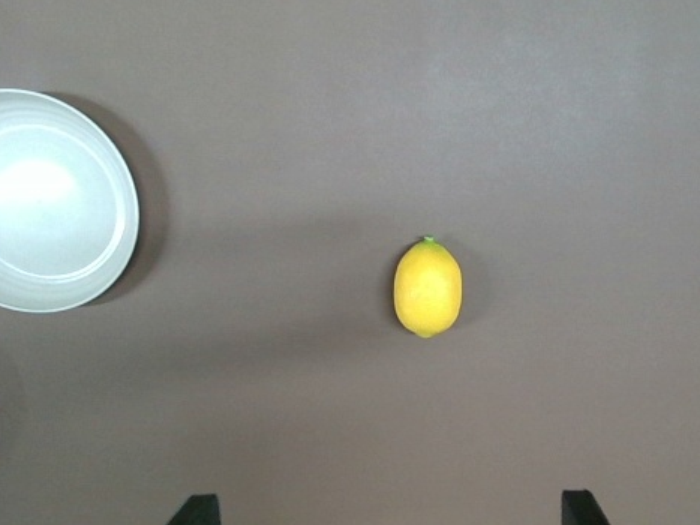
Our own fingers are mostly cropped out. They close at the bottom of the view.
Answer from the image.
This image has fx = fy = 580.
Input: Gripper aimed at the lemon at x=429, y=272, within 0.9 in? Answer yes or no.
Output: no
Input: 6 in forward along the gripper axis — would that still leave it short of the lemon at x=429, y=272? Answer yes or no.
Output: yes
